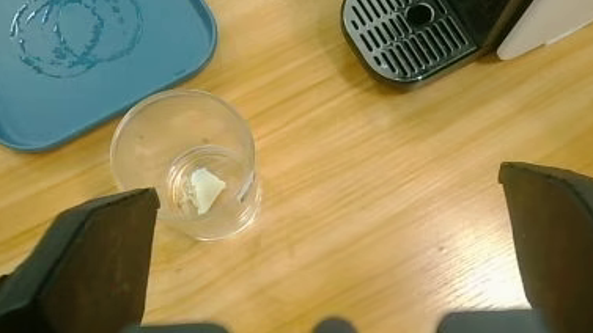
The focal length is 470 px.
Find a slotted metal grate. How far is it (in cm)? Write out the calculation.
Position in the image: (400, 22)
Opposite edges: (361, 55), (442, 0)
Size in the image = √((442 − 361)² + (55 − 0)²) = 98 px
Actual size ≈ 7.2 cm
Distance from the camera = focal length × actual size / size in the image = 470 × 7.2 / 98 = 34.5 cm
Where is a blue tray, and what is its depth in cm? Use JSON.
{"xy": [65, 10], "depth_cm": 33.5}
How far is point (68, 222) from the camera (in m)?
0.090
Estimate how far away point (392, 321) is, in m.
0.311
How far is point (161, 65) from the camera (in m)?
0.332
